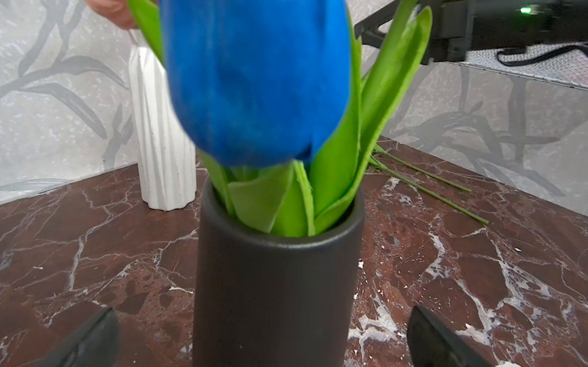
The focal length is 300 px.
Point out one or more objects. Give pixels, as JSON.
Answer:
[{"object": "black vase", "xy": [276, 304]}]

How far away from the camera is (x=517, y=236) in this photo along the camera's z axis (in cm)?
50.1

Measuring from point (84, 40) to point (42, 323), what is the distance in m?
0.38

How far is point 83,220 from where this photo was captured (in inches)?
15.49

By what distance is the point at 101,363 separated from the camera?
8.3 cm

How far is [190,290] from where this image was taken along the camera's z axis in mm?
334

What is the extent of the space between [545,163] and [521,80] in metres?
0.16

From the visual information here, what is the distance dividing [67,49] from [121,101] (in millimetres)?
114

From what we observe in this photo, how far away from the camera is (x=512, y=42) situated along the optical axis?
26.8 centimetres

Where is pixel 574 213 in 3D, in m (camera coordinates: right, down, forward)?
(0.481, 0.044, 0.578)

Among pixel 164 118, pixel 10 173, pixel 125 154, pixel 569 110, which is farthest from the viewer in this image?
pixel 569 110

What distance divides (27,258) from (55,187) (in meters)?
0.15

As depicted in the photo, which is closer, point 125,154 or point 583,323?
point 583,323

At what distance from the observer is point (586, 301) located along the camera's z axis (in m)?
0.41

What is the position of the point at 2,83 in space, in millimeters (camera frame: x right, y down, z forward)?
(-414, -133, 369)

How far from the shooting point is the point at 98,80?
0.46 m

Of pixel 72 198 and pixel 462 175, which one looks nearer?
pixel 72 198

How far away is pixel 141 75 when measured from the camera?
0.33m
